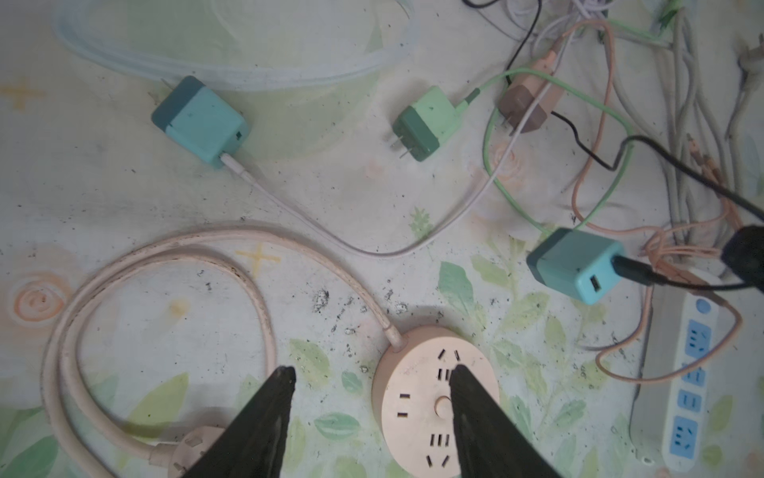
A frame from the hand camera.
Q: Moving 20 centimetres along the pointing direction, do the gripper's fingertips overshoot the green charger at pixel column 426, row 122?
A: yes
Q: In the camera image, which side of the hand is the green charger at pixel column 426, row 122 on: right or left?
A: right
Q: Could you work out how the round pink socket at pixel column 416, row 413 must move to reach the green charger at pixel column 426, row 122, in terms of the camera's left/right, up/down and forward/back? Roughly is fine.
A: 1 centimetre right; 21 centimetres up; 2 centimetres forward
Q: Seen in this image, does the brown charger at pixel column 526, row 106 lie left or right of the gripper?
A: right
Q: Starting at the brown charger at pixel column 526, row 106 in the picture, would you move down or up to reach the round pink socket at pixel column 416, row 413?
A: down
